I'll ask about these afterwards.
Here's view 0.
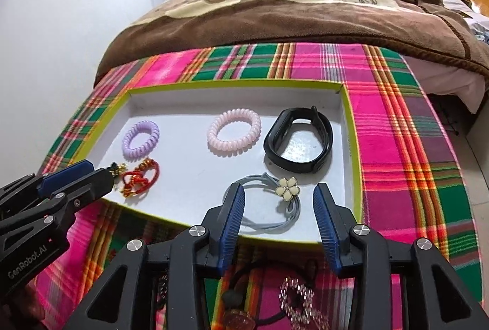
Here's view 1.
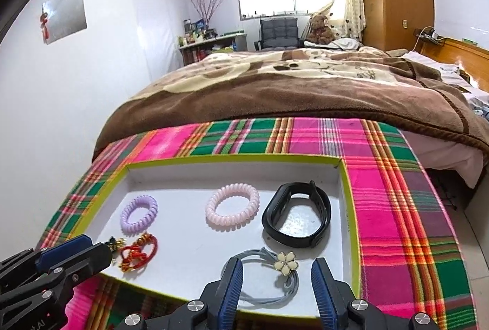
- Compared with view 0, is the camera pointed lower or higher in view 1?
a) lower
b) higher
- b
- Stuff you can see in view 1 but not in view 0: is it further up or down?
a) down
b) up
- b
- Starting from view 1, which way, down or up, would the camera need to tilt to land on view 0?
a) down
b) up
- a
